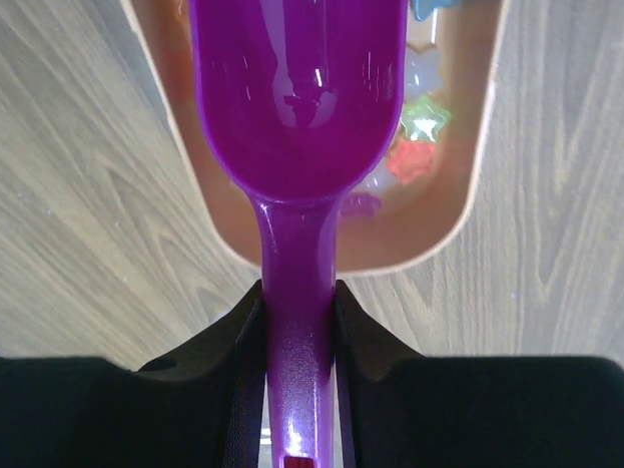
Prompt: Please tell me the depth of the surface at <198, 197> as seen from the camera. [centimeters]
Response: That's 19.8cm.

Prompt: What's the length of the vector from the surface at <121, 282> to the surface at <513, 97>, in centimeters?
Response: approx 23.5cm

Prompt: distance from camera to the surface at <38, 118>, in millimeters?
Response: It's 170mm away.

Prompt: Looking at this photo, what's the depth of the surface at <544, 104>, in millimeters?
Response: Somewhere near 165mm.

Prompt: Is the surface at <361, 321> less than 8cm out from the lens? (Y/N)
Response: N

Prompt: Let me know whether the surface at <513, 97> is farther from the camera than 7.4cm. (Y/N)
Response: Y

